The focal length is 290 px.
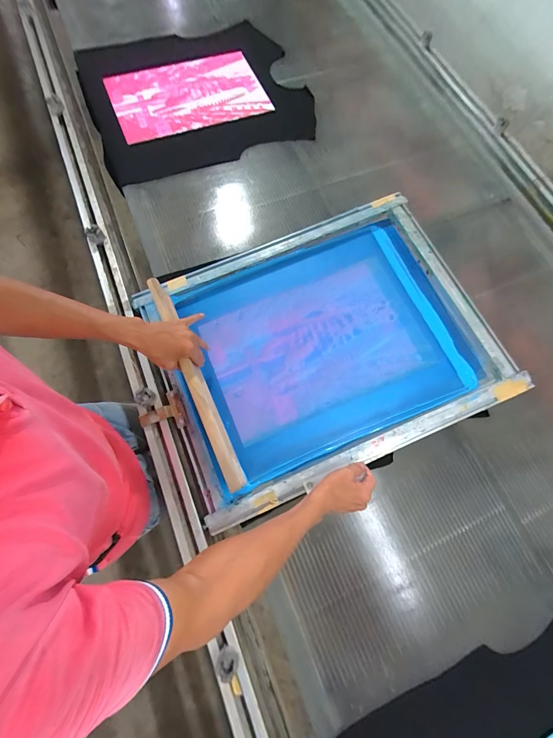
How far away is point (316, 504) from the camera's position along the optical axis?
0.493 meters

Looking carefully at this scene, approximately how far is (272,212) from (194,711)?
1.694 m

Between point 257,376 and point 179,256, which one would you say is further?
point 179,256

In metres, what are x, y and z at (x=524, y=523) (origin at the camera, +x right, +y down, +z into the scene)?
(0.538, 0.335, 0.637)

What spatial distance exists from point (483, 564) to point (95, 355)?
151.8cm

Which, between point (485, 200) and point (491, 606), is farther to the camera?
point (485, 200)

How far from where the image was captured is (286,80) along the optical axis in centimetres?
87.2

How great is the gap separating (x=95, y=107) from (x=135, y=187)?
0.332 meters

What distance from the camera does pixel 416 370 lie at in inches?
26.84

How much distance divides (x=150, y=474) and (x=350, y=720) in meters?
0.585

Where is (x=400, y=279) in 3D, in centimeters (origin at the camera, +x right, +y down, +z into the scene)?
(30.9, -22.4, 73.4)

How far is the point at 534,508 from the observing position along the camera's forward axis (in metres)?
0.644

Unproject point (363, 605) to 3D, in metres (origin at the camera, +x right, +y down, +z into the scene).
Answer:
(0.170, 0.462, 0.574)

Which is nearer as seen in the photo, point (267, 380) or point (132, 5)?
point (267, 380)

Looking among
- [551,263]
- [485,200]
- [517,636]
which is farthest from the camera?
[485,200]

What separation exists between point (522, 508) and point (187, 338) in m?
0.799

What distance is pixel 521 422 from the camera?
68.2 centimetres

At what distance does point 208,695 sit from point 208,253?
152.5 cm

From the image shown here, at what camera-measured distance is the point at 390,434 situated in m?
0.620

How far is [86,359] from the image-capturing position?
52.40 inches

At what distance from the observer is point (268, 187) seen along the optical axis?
2.673 ft

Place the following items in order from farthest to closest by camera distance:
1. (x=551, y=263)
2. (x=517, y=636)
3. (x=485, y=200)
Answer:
(x=485, y=200), (x=551, y=263), (x=517, y=636)

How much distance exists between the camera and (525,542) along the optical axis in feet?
2.056
